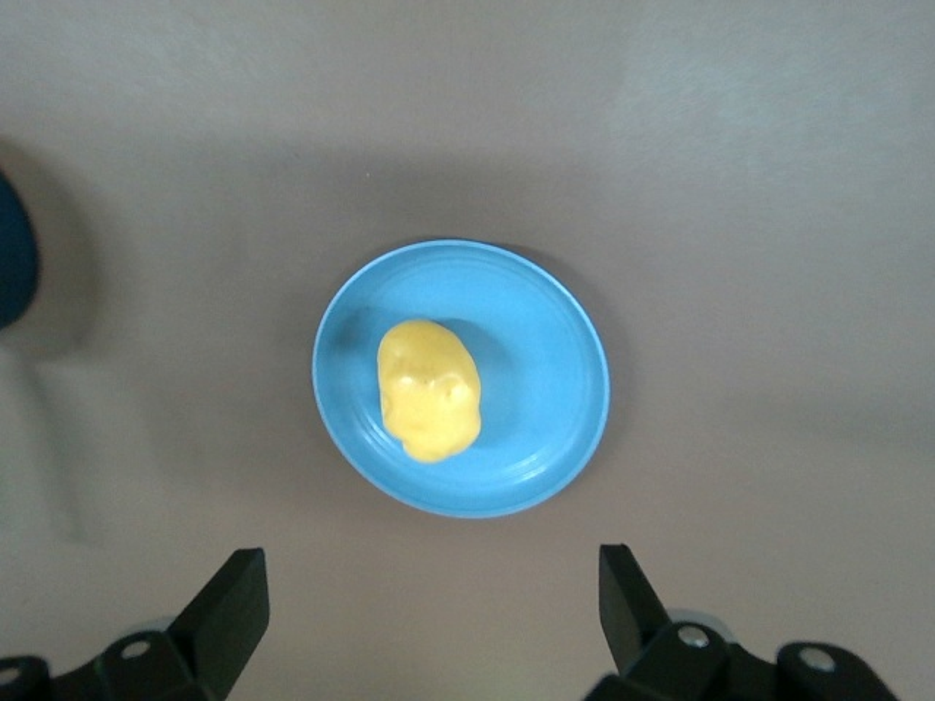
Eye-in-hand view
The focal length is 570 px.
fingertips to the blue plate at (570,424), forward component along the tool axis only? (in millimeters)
208
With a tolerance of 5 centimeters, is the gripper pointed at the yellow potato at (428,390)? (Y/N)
Y.
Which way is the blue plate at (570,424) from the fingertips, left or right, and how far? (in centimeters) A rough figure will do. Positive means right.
8
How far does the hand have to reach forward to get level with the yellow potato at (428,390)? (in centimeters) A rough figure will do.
18
